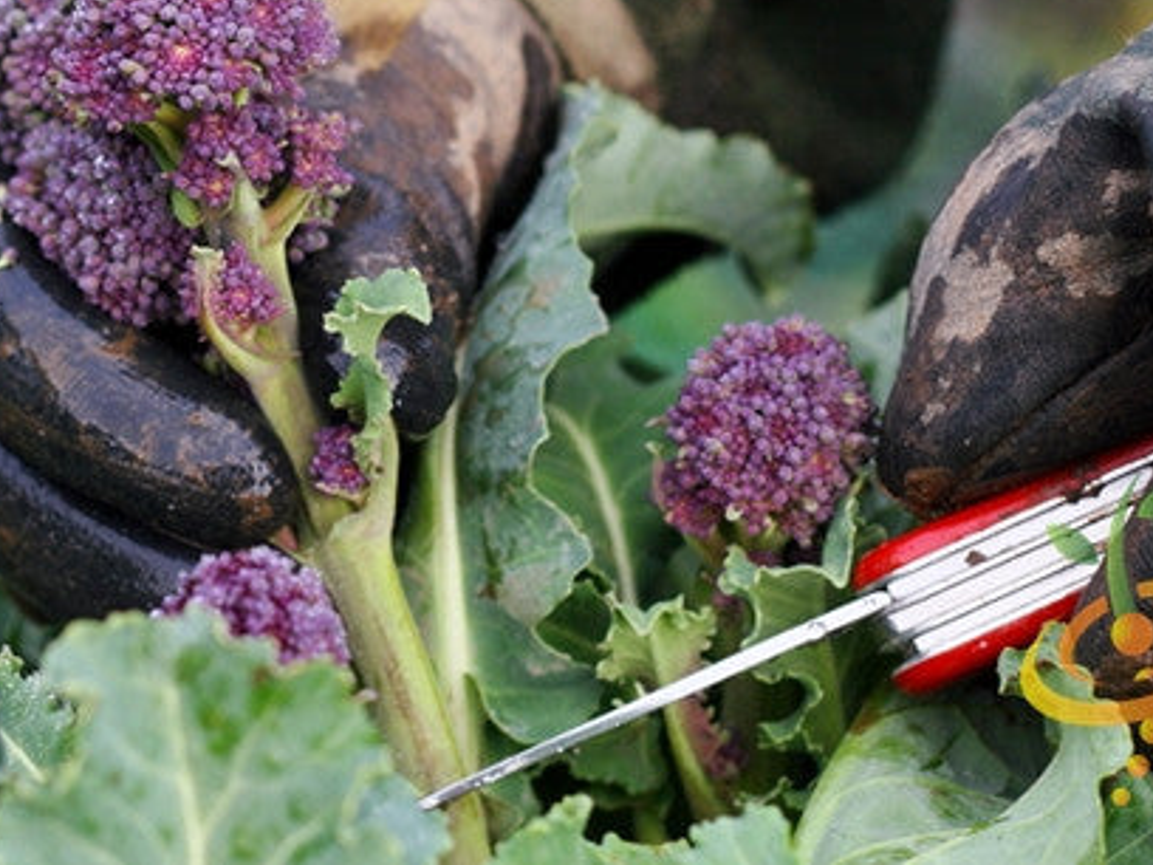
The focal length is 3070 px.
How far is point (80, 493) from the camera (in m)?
0.447
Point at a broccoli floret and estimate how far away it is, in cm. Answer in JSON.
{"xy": [128, 55], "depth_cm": 41.3}
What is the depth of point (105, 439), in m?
0.430
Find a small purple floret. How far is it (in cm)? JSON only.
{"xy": [764, 436], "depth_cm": 43.3}
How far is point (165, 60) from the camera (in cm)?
41.1
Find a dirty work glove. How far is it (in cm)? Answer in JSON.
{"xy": [139, 405], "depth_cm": 42.9}
